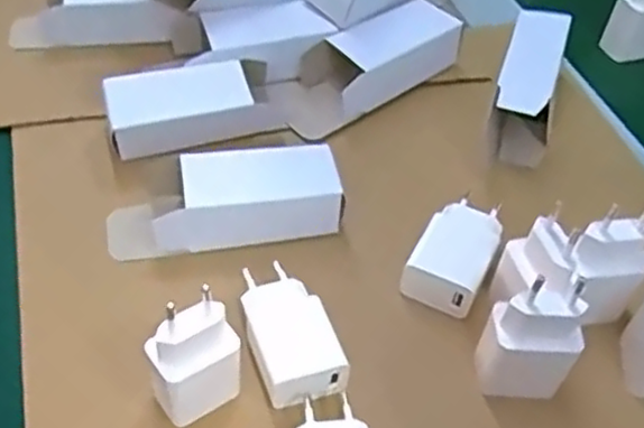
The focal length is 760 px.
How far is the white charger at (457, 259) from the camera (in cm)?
42.4
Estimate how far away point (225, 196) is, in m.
0.423
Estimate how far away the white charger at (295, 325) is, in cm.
39.0
